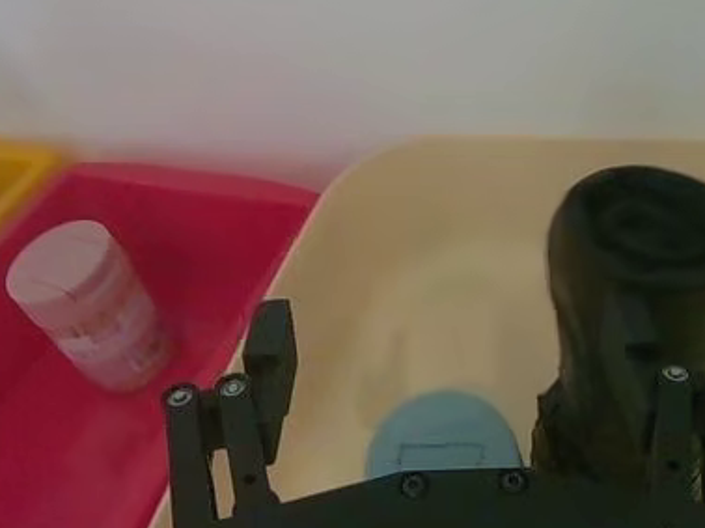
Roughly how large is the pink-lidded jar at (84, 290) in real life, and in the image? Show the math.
Actual size ~ 8.8 cm
Edges: (35, 239), (159, 369)
Size in the image = sqrt((159 - 35)**2 + (369 - 239)**2) = 180 px
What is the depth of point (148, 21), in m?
0.368
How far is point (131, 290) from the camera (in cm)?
35.0
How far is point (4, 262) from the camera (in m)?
0.379
